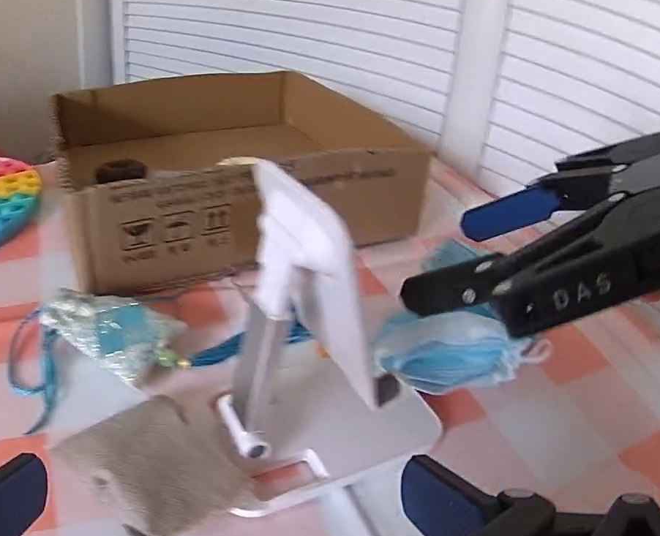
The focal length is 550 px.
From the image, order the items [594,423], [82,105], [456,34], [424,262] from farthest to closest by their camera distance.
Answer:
[456,34] > [82,105] > [424,262] > [594,423]

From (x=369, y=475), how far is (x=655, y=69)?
42.9 cm

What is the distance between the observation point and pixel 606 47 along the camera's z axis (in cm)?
42.9

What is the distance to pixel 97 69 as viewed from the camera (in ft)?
3.214

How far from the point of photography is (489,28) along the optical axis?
49.5 cm

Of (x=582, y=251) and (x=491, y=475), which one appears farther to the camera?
(x=491, y=475)

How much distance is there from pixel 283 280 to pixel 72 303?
151 mm

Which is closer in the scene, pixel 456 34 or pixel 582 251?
pixel 582 251

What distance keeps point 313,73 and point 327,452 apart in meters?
0.583

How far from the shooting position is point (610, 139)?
1.514ft

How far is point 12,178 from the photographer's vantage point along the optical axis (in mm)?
421

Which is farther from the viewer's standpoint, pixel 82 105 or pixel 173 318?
pixel 82 105

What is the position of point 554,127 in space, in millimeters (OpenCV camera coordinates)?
(225, -140, 496)

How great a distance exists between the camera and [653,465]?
25.7 centimetres

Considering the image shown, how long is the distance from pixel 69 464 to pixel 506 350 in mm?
222

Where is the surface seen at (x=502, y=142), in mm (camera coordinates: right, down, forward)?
(182, -131, 540)

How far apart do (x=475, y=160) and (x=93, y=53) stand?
79.2 cm

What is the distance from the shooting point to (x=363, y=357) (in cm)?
19.4

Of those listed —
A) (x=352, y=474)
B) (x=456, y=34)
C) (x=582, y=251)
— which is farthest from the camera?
(x=456, y=34)

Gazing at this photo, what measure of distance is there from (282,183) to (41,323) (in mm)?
195

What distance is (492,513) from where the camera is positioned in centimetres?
9.4

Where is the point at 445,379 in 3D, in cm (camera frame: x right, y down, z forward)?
(6.2, 5.6, 27.8)

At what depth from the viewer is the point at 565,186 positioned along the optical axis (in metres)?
0.251
